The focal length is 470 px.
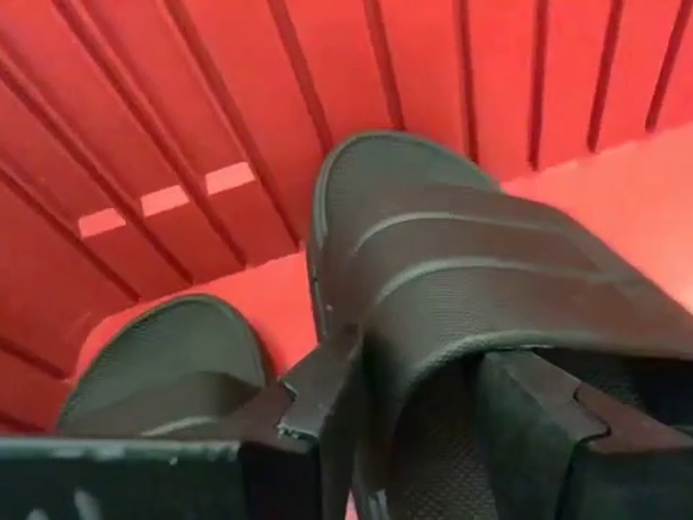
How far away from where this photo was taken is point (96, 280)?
244 mm

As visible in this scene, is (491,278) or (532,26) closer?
(491,278)

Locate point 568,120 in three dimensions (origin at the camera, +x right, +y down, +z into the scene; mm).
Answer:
(108, -68, 223)

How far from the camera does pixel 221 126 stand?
19.4cm

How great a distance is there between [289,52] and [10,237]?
14.9 centimetres

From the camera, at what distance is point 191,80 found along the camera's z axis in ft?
0.582

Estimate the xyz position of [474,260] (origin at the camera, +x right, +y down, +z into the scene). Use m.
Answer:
(0.030, 0.000, 0.108)

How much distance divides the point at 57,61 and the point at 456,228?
0.488 feet

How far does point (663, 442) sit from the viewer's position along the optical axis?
0.179 feet

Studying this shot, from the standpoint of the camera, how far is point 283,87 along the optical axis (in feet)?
0.609

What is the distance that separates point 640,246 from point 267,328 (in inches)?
7.11

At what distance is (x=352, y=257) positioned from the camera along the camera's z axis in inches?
4.84

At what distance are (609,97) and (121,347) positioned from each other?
9.99 inches

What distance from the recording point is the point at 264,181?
219mm

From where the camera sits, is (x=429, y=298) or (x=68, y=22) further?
(x=68, y=22)

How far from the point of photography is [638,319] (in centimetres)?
10.3

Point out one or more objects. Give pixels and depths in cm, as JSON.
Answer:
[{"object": "black slide", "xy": [501, 289], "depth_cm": 9.9}]

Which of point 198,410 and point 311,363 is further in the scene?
point 198,410
